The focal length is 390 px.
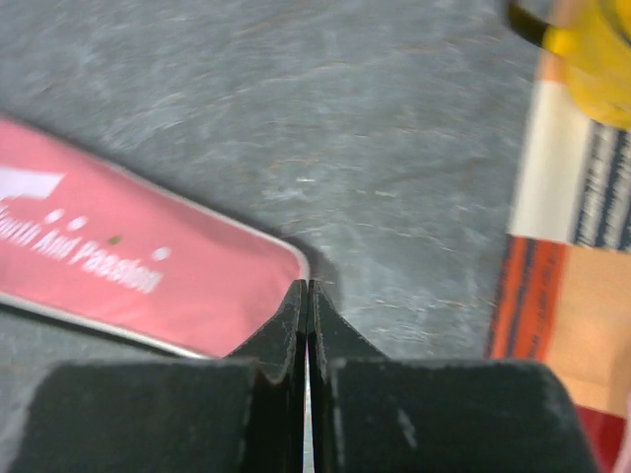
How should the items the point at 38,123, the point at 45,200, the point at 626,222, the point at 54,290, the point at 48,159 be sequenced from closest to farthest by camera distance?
the point at 626,222, the point at 54,290, the point at 45,200, the point at 48,159, the point at 38,123

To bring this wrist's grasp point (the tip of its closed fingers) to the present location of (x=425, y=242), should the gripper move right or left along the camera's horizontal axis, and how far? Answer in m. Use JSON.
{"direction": "right", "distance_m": 0.077}

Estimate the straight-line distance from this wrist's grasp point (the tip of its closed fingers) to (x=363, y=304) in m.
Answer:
0.132

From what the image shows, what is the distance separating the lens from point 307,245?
0.948 feet

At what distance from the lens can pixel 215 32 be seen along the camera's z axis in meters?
0.320

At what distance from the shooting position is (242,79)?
0.310 m

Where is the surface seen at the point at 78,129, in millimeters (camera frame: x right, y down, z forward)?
(-234, -107, 380)

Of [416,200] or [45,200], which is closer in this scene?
[416,200]

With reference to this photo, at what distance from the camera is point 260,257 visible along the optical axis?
0.263 metres

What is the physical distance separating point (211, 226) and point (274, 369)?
0.726ft

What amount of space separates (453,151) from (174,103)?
0.779ft

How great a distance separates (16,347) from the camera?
0.414m

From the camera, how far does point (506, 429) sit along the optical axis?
0.100 ft

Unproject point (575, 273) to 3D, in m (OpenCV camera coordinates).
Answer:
(0.151, 0.021, 0.221)

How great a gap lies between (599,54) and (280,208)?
207 mm

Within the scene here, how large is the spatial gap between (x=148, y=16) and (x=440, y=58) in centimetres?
26.5

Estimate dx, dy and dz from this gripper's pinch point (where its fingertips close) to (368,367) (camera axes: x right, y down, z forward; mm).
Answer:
(7, -9, -115)

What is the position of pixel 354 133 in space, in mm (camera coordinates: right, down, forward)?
(29, -74, 276)

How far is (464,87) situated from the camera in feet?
0.814

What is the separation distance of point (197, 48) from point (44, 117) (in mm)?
199

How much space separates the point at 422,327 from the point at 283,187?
14.3 cm

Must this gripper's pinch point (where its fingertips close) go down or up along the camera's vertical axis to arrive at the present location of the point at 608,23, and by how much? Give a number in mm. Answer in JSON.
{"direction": "up", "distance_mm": 104}

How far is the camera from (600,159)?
218mm

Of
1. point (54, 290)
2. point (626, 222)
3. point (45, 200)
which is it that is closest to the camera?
point (626, 222)

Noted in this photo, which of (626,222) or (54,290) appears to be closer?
(626,222)

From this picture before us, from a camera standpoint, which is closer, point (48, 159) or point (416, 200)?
point (416, 200)

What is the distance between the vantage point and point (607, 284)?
0.706 ft
